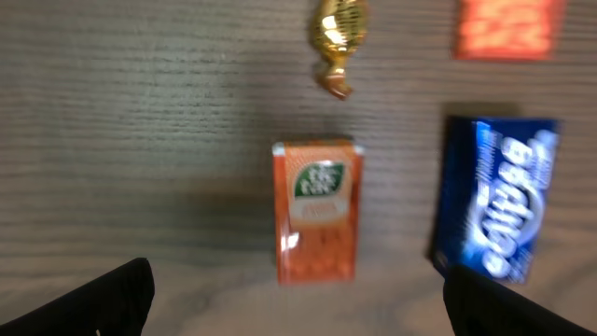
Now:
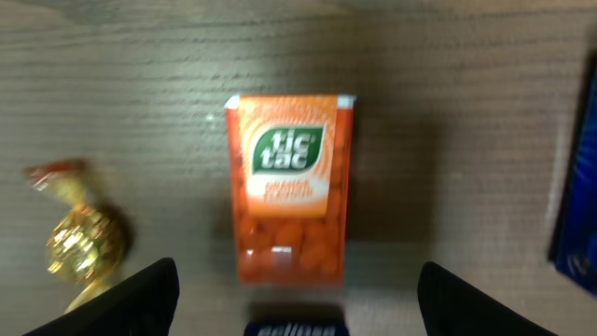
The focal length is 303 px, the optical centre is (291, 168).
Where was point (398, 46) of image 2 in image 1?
out of view
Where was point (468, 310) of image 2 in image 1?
on the gripper
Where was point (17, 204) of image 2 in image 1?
out of view
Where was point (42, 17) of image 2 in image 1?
out of view
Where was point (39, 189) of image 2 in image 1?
out of view
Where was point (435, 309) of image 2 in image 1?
on the gripper
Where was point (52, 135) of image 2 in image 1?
out of view
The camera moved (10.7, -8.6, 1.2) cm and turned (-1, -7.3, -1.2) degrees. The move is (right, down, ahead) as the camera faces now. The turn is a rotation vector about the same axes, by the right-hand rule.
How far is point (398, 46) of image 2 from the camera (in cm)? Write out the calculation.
In image 1: out of view, so can't triangulate
Depth ≈ 9.4 cm
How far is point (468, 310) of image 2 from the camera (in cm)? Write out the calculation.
In image 1: it moves with the camera, so can't triangulate
Depth ≈ 6.7 cm
